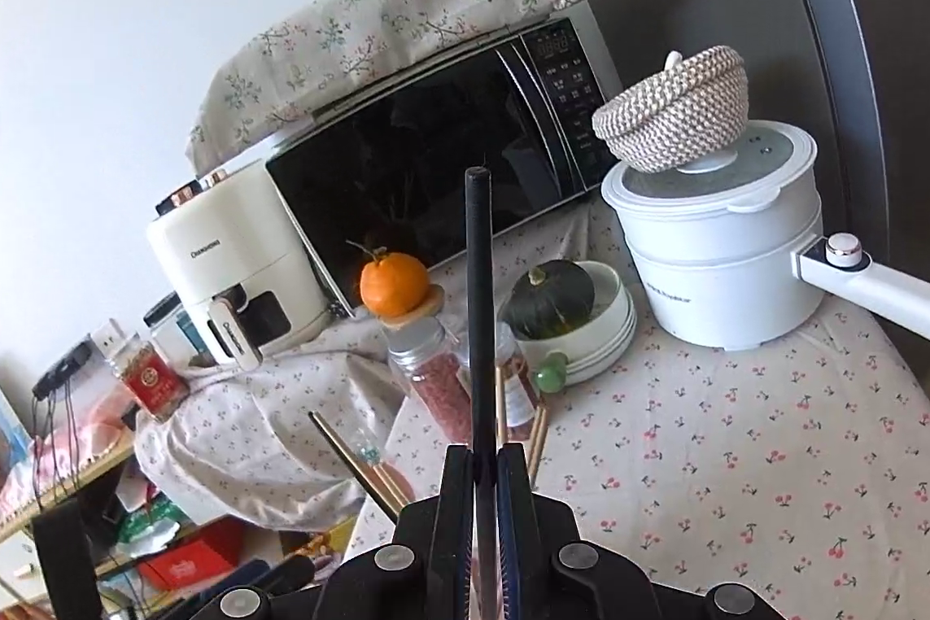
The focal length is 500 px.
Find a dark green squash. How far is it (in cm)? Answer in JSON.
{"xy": [549, 300], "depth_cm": 53.6}
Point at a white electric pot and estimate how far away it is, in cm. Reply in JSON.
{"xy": [735, 260], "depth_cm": 41.0}
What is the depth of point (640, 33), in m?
0.720
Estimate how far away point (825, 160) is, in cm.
49.2
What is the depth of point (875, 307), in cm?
32.7
